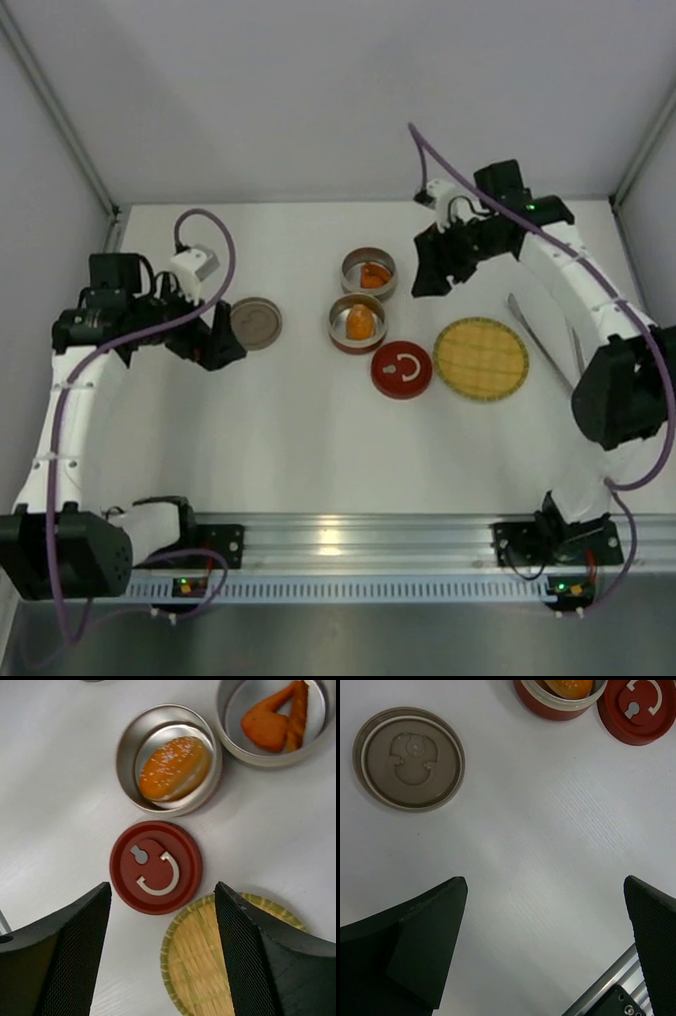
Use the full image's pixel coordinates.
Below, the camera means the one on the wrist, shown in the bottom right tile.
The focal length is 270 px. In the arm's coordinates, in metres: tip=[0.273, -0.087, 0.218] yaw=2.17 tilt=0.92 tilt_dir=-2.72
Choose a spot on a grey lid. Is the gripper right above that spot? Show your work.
Grey lid: pixel (409, 757)
Going straight down, the gripper lands at: (509, 869)
Error right in the picture ≈ -0.117 m
Error up in the picture ≈ 0.130 m
Picture right, in the arm's axes = (cos(yaw), sin(yaw)) = (cos(2.17), sin(2.17)) = (-0.564, 0.826)
Picture up, in the arm's axes = (-sin(yaw), cos(yaw)) = (-0.826, -0.564)
Move = error right * picture right + error up * picture up = -0.117 * (-0.564, 0.826) + 0.130 * (-0.826, -0.564) = (-0.041, -0.170) m
New position = tip + move = (0.273, -0.087) + (-0.041, -0.170) = (0.232, -0.257) m
Length of the move = sqrt((-0.041)^2 + (-0.170)^2) = 0.175 m
Lined up (within 0.02 m)? 0.175 >= 0.02, so no
